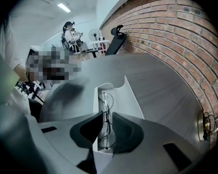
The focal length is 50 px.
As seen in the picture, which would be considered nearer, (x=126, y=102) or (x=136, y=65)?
(x=126, y=102)

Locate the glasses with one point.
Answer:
(107, 102)

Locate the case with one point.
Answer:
(128, 99)

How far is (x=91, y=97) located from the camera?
0.532 feet

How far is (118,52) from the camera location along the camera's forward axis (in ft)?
3.98

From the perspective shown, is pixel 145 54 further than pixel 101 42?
No

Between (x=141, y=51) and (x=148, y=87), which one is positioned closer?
(x=148, y=87)

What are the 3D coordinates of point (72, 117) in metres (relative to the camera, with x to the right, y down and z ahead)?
(-0.103, 0.086, 0.121)

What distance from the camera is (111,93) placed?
0.16m

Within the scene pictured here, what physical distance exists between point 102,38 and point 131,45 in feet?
4.60

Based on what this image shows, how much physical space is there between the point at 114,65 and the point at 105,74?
0.09 metres

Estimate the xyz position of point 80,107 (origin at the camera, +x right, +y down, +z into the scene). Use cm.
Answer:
(-8.5, 6.0, 14.1)

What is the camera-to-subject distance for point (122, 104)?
0.457 feet

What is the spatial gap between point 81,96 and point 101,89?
7.1cm

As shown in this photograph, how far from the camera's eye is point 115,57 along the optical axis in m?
0.35

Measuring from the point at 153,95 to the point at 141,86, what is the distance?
0.05m

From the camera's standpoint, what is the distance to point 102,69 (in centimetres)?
25.8

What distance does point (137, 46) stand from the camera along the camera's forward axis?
54.0 centimetres

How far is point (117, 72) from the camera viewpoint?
0.769ft
